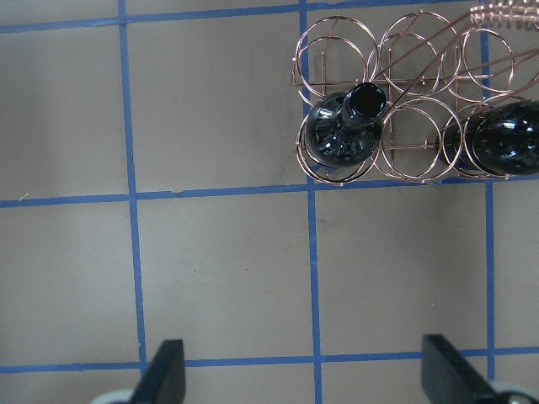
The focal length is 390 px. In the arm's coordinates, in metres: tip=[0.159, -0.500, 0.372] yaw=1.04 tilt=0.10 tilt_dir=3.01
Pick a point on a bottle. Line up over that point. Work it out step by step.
Bottle: pixel (352, 145)
Where the gripper would land: (292, 244)
Offset right in the image ≈ 0.053 m
Offset up in the image ≈ 0.109 m
Image right, in the arm's axes = (cos(yaw), sin(yaw)) = (cos(1.04), sin(1.04)) = (0.506, 0.862)
Image up, in the arm's axes = (-sin(yaw), cos(yaw)) = (-0.862, 0.506)
Move = offset right × image right + offset up × image up = 0.053 × (0.506, 0.862) + 0.109 × (-0.862, 0.506) = (-0.067, 0.101) m
New position = tip + move = (0.159, -0.500) + (-0.067, 0.101) = (0.092, -0.399) m
Distance to move = √((-0.067)² + 0.101²) = 0.121 m
Lined up already (within 0.02 m)? 0.121 ≥ 0.02, so no
